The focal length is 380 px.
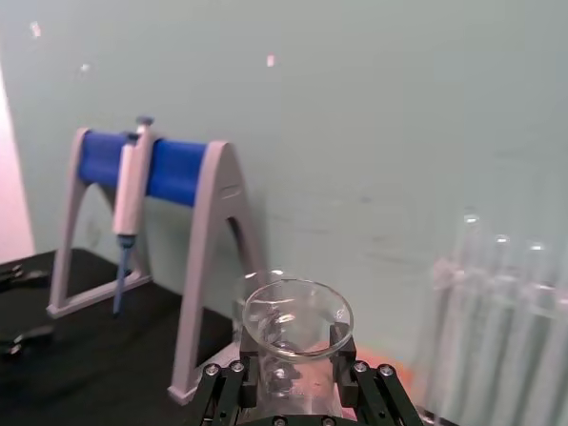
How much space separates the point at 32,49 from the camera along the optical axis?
0.775 metres

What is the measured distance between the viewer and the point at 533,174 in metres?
0.301

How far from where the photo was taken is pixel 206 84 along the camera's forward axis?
0.501 m

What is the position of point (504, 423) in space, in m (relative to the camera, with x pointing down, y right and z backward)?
(0.201, 0.210, -0.353)

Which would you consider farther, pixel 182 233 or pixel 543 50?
pixel 182 233

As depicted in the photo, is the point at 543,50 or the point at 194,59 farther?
the point at 194,59

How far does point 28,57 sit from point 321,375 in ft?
3.119

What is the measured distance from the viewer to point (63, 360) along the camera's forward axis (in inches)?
17.91

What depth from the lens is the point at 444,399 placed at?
1.250ft

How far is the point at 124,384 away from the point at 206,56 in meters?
0.416

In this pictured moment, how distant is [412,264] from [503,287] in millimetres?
83

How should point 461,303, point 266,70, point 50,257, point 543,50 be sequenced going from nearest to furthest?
point 543,50 → point 461,303 → point 266,70 → point 50,257

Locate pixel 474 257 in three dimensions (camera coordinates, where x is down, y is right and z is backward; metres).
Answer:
(0.041, 0.172, -0.340)

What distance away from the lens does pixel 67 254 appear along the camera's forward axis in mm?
547

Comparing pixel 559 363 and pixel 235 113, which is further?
pixel 235 113

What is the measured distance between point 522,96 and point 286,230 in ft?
0.912

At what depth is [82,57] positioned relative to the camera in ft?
2.202

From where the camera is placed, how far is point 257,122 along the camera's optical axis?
0.461m

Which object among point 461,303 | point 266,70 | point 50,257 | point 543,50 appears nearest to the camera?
point 543,50

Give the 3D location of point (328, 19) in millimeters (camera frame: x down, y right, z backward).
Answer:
(-195, 45, -380)

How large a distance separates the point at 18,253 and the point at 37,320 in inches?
22.62

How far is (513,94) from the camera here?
0.299m

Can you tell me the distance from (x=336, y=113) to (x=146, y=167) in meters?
0.223
